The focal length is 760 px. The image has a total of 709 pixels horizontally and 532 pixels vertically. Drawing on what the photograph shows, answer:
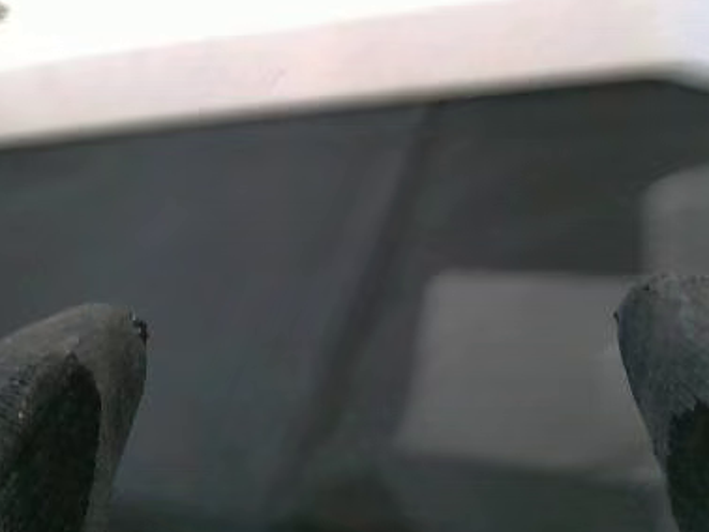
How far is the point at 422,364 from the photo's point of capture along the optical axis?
181mm

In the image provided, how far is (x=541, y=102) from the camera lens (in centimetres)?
25.5

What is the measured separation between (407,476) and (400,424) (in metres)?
0.014

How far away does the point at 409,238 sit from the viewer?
8.49 inches

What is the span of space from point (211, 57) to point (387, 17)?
6.8cm

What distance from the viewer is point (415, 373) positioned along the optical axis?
179mm

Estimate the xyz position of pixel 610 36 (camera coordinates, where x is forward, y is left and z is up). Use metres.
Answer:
(0.250, -0.084, 0.075)

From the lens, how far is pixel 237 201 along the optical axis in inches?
9.66

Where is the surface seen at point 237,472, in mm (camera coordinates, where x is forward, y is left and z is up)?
(167, 26, -45)

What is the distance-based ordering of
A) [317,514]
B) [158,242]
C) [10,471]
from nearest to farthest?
1. [10,471]
2. [317,514]
3. [158,242]

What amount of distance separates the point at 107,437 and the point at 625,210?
0.157 m

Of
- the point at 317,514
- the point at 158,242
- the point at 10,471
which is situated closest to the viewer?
the point at 10,471

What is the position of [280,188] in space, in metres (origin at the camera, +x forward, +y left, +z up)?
(0.245, 0.024, 0.025)

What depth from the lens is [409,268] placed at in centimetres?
20.6

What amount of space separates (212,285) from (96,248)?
0.052 m

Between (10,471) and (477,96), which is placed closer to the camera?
(10,471)

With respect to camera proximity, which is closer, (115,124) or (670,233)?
(670,233)

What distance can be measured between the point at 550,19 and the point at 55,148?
195 millimetres

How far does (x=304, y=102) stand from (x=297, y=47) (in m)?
0.021

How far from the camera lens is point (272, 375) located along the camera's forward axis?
187 millimetres

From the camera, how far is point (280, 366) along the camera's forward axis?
0.189m

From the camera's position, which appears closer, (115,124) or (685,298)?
(685,298)

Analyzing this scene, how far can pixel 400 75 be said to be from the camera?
0.271m
